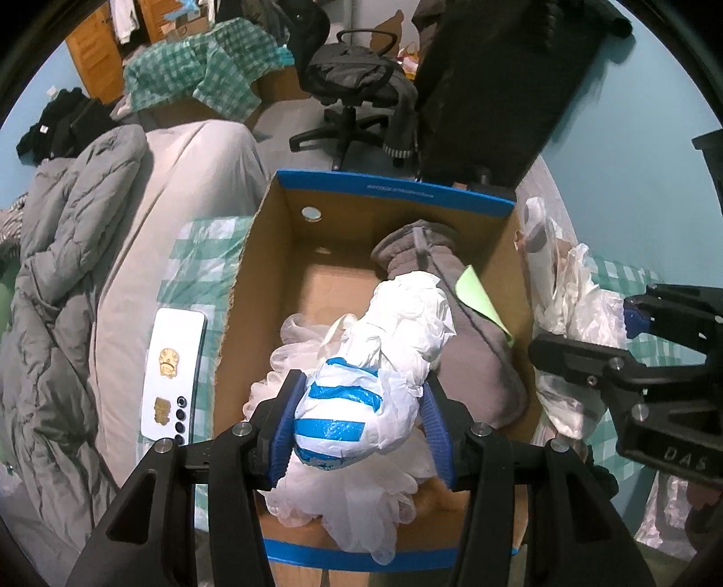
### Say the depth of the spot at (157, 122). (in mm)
978 millimeters

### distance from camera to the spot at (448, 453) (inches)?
2.7 inches

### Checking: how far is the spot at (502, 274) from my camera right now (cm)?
23.1 centimeters

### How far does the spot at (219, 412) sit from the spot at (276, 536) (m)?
0.102 meters

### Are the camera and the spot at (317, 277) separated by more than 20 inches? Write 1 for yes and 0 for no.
0

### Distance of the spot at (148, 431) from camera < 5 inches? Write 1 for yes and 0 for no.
0

